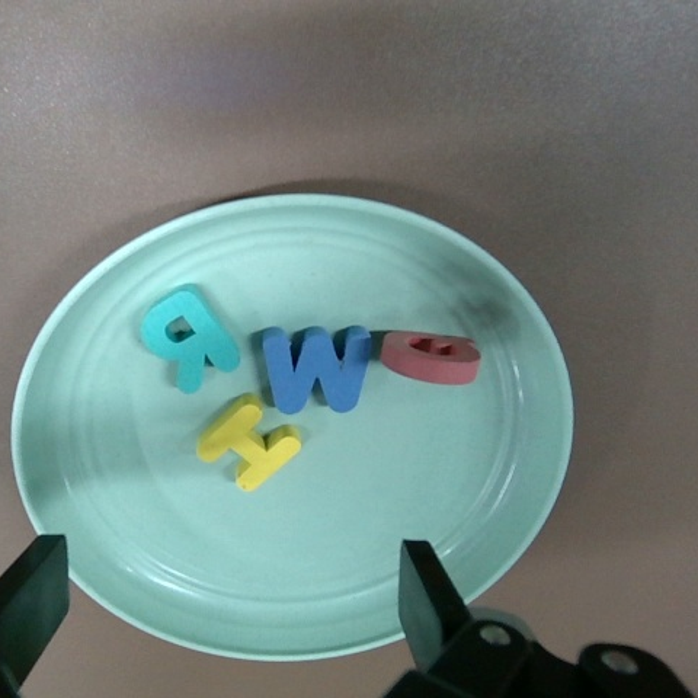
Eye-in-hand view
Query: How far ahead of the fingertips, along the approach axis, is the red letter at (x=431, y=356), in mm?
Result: 21 mm
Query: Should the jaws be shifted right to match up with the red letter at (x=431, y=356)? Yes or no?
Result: Yes
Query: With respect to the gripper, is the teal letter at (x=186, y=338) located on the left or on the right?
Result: Left
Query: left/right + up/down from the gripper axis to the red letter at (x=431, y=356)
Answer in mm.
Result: Right: 62 mm and up: 60 mm
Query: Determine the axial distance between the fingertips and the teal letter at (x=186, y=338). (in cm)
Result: 3.9 cm
